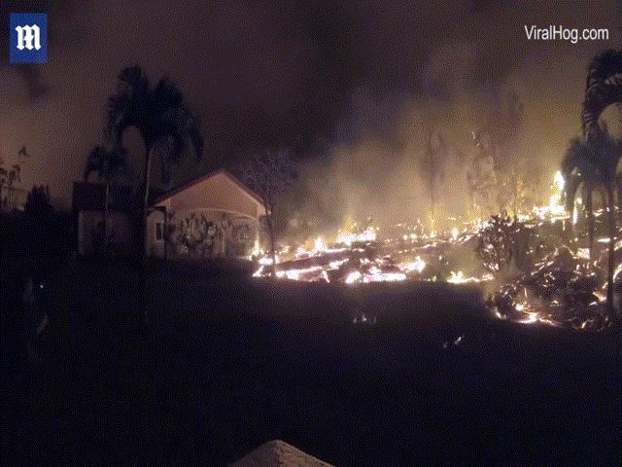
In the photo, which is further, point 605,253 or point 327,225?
point 327,225

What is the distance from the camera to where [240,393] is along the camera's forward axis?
906 cm

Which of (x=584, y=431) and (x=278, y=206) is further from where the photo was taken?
(x=278, y=206)

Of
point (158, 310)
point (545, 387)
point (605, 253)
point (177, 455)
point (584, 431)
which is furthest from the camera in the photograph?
point (605, 253)

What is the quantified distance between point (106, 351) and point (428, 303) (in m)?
10.6

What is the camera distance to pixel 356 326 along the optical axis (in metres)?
14.6

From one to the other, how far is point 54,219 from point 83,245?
434 centimetres

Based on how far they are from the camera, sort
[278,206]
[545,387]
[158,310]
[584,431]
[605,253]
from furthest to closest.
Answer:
1. [278,206]
2. [605,253]
3. [158,310]
4. [545,387]
5. [584,431]

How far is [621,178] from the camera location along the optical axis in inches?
954

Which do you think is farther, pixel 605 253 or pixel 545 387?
pixel 605 253

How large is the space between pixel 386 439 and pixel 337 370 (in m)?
3.02

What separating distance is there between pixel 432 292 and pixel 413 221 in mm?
31560

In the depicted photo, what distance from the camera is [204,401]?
8.55 m

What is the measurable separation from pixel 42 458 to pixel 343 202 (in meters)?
48.8

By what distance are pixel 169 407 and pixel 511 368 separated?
538 centimetres

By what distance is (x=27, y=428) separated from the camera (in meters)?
7.37

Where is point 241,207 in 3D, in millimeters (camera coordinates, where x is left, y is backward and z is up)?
(3490, -37875, 1293)

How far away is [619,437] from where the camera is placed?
776 cm

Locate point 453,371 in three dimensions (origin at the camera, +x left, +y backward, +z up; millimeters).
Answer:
(-2040, -10805, -1970)

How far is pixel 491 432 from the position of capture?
25.9ft

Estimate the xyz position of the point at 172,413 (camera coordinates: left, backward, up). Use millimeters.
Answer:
(1473, -8023, -1908)

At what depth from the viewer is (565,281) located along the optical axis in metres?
21.0

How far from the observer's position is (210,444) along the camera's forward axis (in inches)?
281
